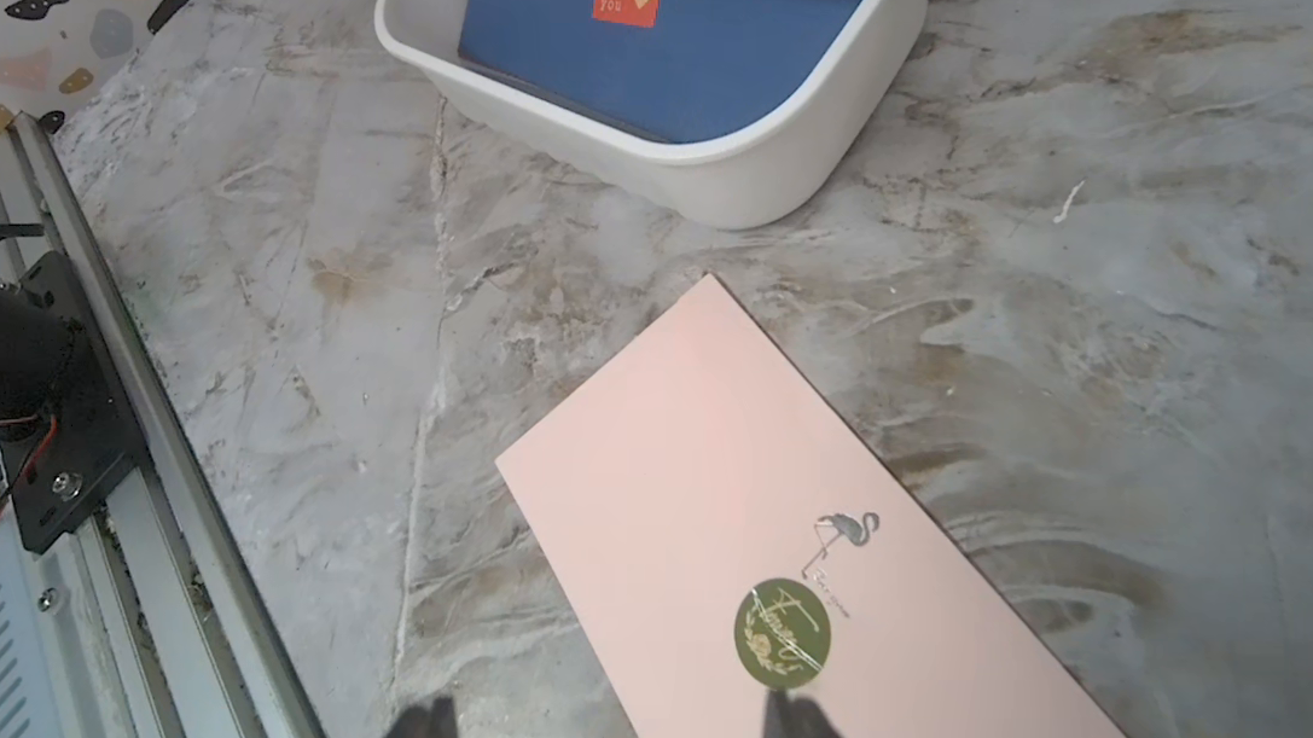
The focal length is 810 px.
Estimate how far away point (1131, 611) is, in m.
0.217
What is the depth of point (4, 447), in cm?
43.7
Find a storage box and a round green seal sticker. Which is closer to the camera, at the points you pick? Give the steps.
Storage box: pixel (736, 180), depth ≈ 28.3 cm
Round green seal sticker: pixel (784, 619), depth ≈ 25.0 cm
Depths: 25.0 < 28.3
Answer: round green seal sticker
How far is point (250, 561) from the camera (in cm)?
34.8
